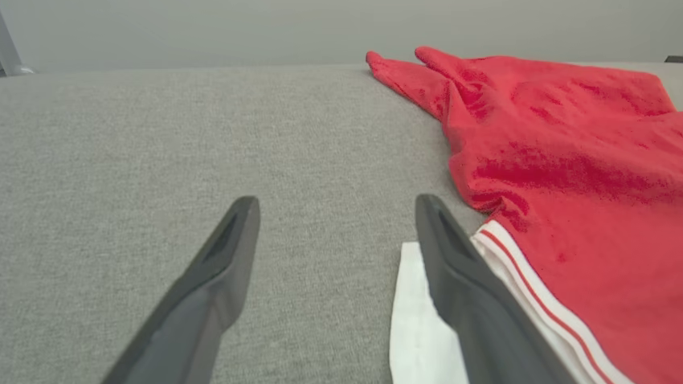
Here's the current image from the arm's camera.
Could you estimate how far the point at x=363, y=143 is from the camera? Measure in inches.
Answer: 11.1 in
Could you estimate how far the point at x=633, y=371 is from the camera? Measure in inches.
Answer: 7.1 in
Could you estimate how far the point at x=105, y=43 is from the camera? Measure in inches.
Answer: 20.2 in
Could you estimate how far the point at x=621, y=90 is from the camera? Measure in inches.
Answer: 14.0 in
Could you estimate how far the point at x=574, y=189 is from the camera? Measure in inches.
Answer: 10.4 in
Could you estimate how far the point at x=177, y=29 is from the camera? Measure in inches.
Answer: 20.5 in
